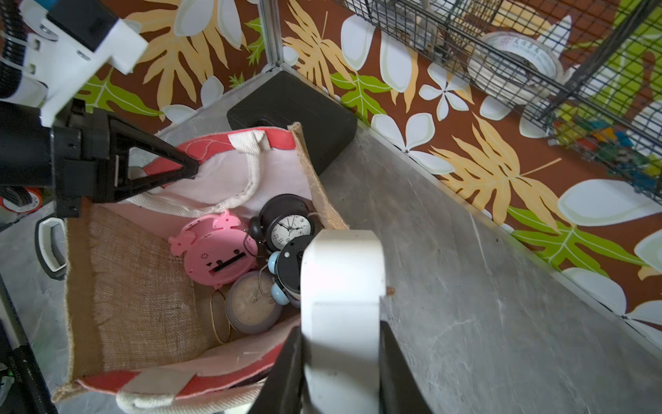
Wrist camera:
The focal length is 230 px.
The distance between the camera and the white alarm clock at (340,305) comes out to 7.8 centimetres.
The distance between the camera and point (495,151) comes out to 42.5 centimetres.
The distance between the camera and point (375,381) comes out to 7.5 centimetres.
The distance between the camera and point (244,18) comes out to 58.4 centimetres.
